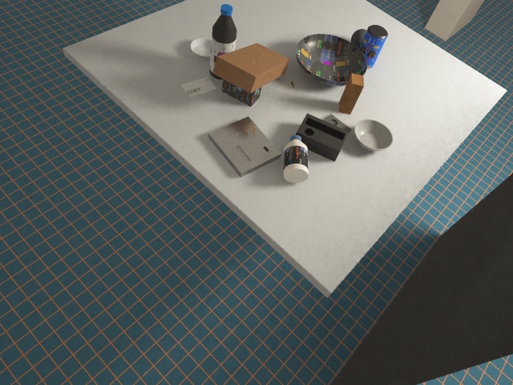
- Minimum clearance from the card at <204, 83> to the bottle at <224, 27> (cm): 1.4 cm
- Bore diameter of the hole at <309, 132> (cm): 2.6 cm
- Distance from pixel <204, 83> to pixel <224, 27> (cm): 17.1 cm
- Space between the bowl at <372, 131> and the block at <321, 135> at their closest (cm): 2.3 cm
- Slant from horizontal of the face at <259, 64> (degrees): 20°
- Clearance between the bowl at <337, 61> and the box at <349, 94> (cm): 2.0 cm
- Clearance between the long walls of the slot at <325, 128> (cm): 2.7 cm
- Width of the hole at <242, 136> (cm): 2.9 cm
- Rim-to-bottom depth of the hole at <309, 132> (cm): 1.4 cm
